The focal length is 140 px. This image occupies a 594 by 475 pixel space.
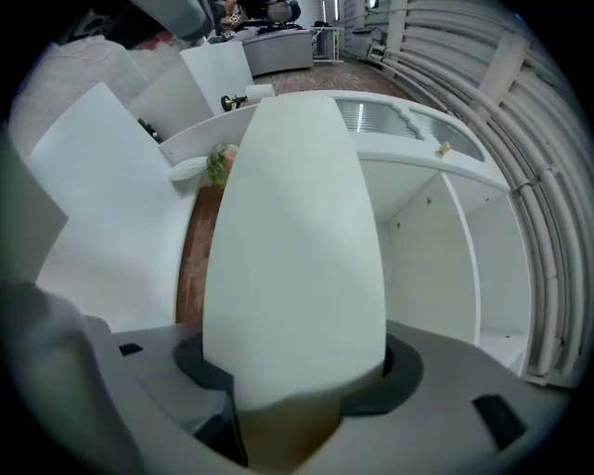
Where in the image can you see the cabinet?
(436,250)

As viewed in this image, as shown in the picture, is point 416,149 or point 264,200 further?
point 416,149

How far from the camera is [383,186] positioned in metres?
0.238

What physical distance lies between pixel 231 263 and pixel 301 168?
61 mm

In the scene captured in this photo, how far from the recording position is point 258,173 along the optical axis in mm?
74

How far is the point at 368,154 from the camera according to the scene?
18.0 centimetres

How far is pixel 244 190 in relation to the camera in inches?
2.79

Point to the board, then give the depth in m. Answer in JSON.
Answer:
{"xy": [295, 250], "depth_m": 0.059}

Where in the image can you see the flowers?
(218,163)

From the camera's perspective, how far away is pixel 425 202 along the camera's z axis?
0.217 metres

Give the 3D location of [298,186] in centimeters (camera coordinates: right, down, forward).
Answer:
(0.1, -2.5, 6.9)

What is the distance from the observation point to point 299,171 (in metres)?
0.072

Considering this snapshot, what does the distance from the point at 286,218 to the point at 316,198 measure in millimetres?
18

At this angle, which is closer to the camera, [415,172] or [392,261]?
[415,172]

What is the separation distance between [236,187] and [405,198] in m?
0.340

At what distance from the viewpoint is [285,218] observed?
6.4 centimetres

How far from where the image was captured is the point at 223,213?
0.067 m

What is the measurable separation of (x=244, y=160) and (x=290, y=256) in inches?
2.59

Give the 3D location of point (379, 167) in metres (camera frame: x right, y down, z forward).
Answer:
(0.136, -0.115, 0.199)
